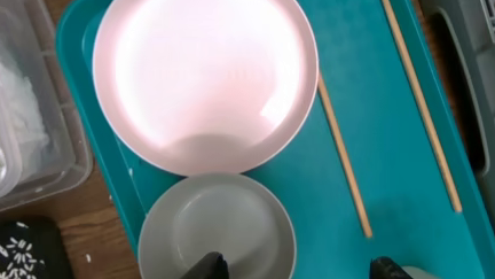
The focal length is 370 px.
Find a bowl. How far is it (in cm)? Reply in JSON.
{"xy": [219, 214], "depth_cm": 32.9}
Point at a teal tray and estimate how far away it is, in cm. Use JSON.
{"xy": [438, 240], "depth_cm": 35.1}
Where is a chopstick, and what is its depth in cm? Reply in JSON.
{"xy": [438, 148], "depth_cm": 34.6}
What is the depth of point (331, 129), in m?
0.339
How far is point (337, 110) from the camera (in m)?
0.342
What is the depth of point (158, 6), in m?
0.310
